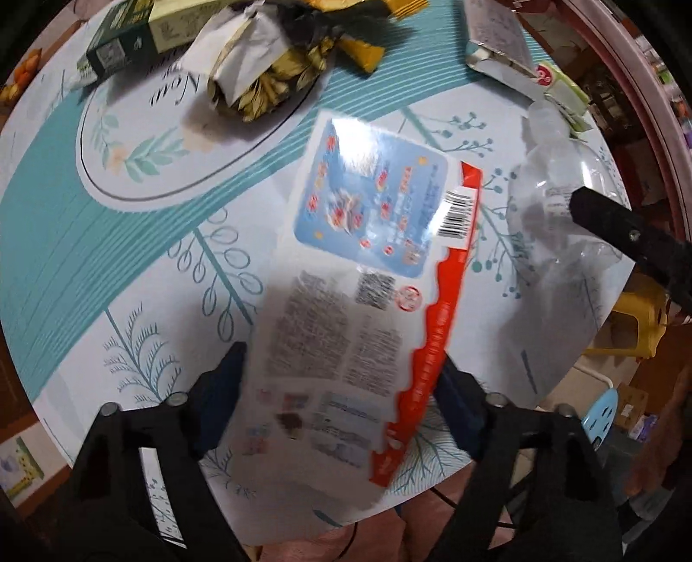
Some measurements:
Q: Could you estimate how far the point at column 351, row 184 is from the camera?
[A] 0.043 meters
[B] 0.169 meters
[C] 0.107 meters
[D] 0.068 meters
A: C
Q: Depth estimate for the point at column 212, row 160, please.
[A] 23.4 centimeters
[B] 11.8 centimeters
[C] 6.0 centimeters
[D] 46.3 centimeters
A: B
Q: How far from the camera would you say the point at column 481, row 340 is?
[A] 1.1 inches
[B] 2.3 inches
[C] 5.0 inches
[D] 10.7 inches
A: C
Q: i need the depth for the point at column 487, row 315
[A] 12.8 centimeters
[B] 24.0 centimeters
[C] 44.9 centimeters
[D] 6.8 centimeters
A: A
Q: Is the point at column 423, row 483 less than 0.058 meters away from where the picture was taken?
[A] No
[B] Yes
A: A
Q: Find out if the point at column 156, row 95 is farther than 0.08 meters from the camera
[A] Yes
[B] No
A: A
